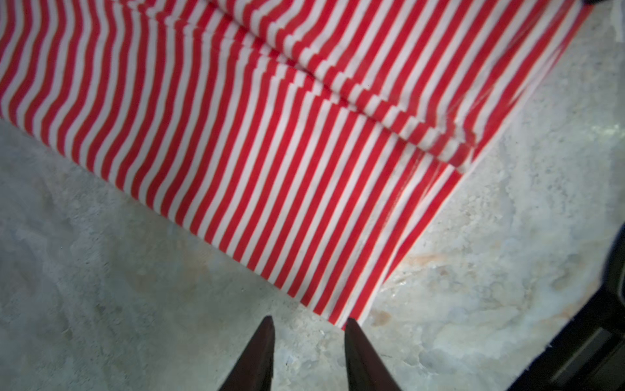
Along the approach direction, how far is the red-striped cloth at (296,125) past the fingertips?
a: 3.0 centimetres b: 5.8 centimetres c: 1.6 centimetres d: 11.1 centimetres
b
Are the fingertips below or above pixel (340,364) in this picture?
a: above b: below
a
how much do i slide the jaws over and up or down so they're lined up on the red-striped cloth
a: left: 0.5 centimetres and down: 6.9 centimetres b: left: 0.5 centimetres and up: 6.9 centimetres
b
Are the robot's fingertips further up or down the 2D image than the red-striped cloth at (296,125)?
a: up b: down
b
